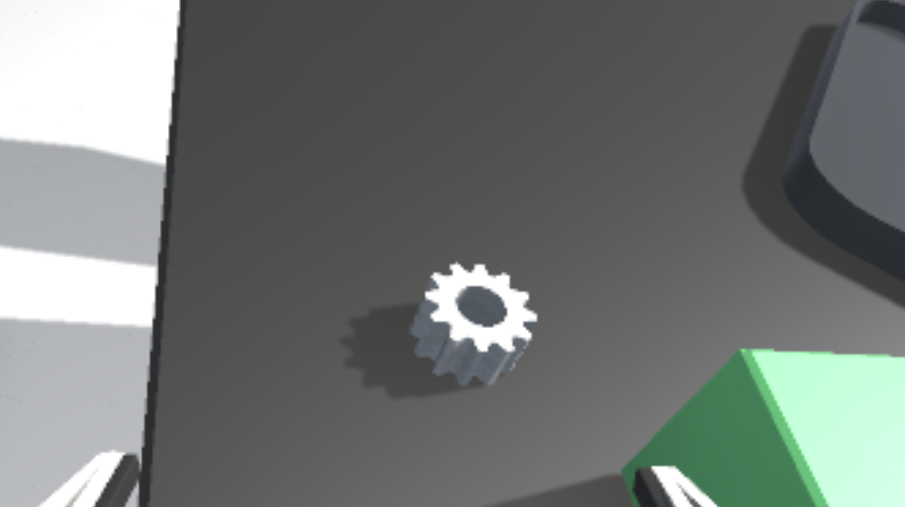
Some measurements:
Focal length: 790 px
To bring the tool in line with the block at [838, 486], nudge it right.
For the fingers to line up with the spot at pixel [849, 290], the hand should shift twelve centimetres right.
The gear sits five centimetres from the gripper's fingertips.
Projected onto the approach axis, the distance from the fingertips to the spot at pixel [849, 290] comes to ten centimetres.
